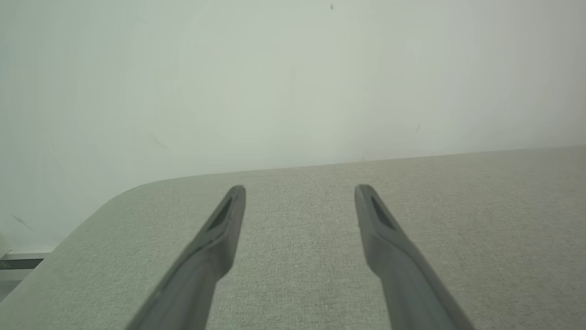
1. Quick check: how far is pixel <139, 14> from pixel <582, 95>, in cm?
95.2 centimeters.
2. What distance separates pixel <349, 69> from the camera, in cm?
57.0 centimeters.
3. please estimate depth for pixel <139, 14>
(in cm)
54.1 centimeters.
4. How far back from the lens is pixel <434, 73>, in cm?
56.9 centimeters.
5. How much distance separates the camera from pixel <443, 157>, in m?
0.456 meters.
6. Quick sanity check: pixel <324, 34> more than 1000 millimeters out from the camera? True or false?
False.
